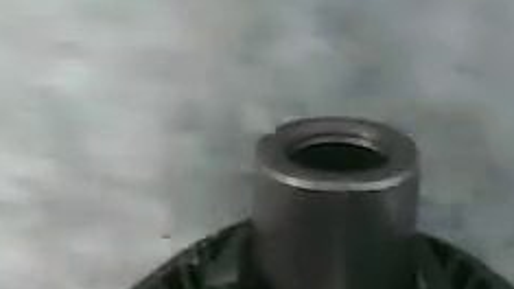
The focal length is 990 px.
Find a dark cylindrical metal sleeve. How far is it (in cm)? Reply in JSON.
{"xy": [333, 176], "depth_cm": 10.6}
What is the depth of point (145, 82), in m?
0.127
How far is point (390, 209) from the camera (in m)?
0.108
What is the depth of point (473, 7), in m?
0.126
